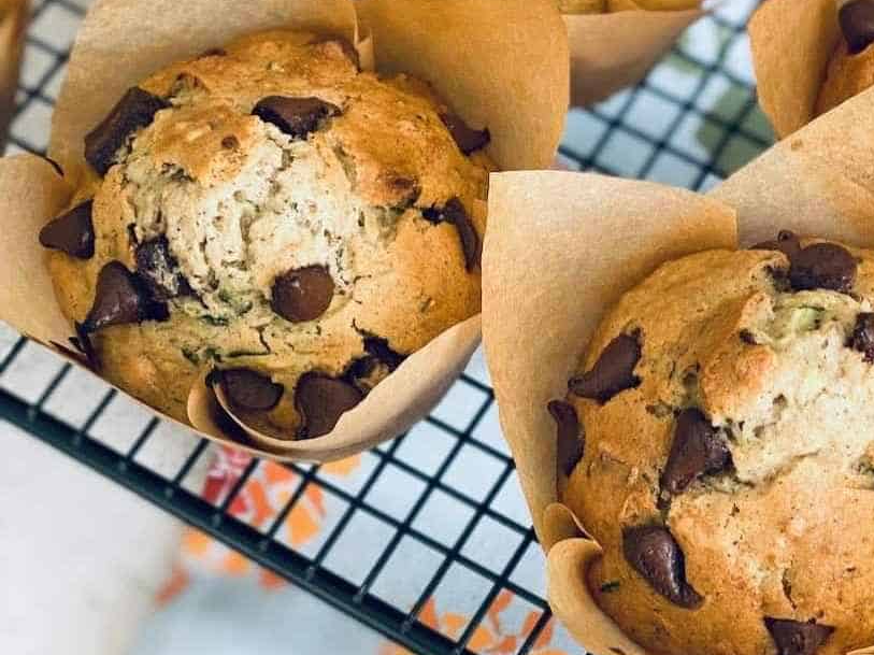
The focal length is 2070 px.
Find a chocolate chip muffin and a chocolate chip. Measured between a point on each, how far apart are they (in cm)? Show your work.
Chocolate chip muffin: at (785, 454), depth ≈ 29.8 cm
Chocolate chip: at (120, 127), depth ≈ 32.6 cm
Difference across the image ≈ 11.4 cm
Depth difference = 32.6 - 29.8 = 2.8 cm
Total distance = sqrt(difference across the image^2 + depth difference^2) = sqrt(11.4^2 + 2.8^2) = 11.7 cm
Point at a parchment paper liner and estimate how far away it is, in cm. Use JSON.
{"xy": [762, 199], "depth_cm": 33.0}
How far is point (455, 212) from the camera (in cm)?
32.9
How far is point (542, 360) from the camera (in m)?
0.325
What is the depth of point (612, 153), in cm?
42.7
